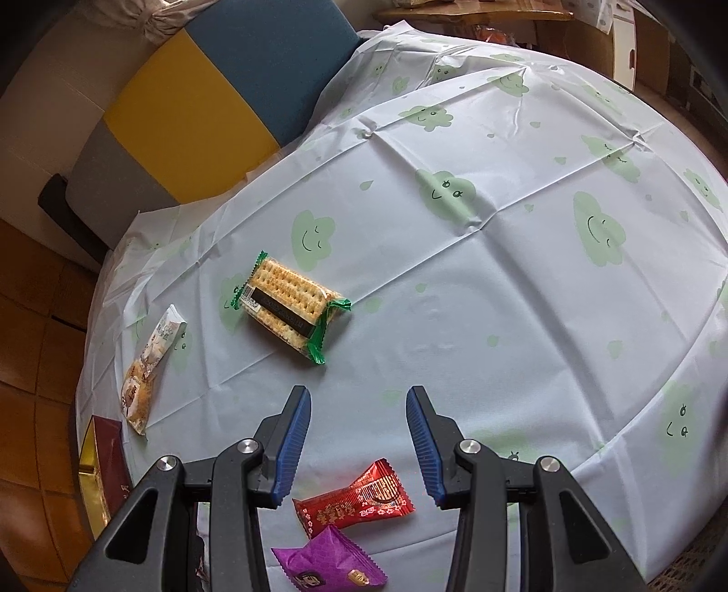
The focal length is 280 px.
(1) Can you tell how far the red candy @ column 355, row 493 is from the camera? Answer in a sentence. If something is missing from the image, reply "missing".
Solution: Relative to the camera, the red candy @ column 355, row 493 sits at a depth of 137 mm.
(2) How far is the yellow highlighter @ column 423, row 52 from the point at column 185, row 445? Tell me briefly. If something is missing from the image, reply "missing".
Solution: missing
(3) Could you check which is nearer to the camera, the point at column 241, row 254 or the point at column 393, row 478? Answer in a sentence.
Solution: For the point at column 241, row 254 versus the point at column 393, row 478, closer to the camera is the point at column 393, row 478.
